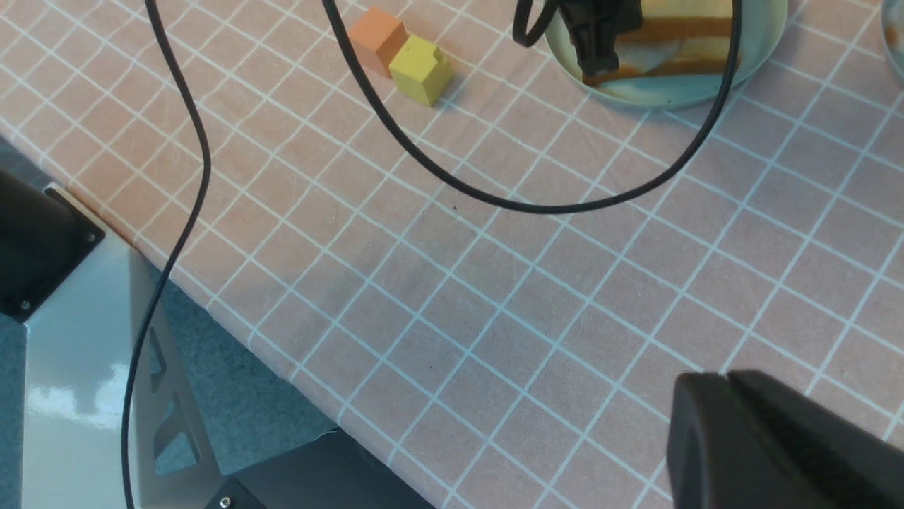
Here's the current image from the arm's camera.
The yellow cube near (421, 71) — how wide is it in reality, in mm?
Answer: Around 47 mm.
